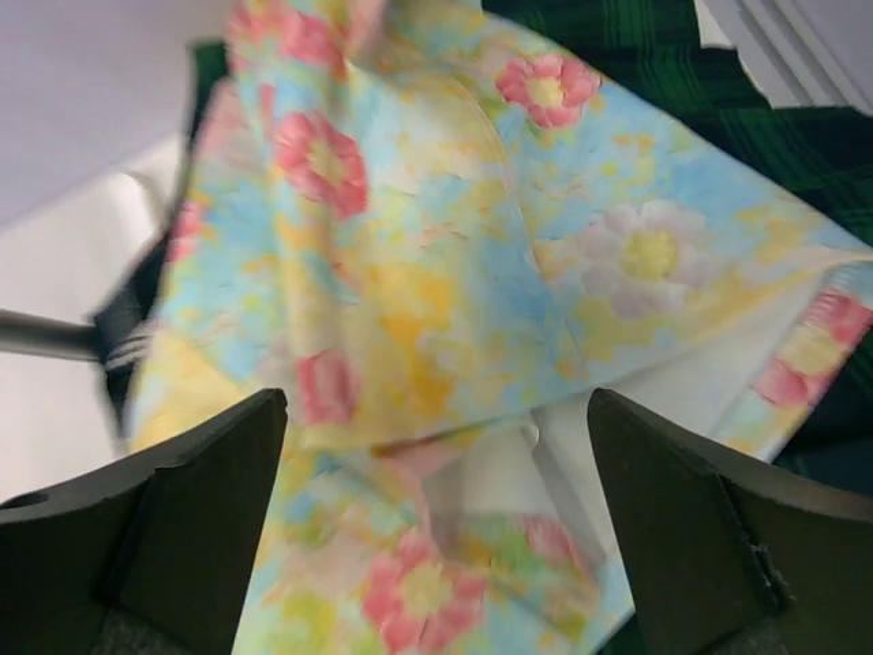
How big is the gap between the gripper tips and the cloth at (604, 242)? Round it.
10 cm
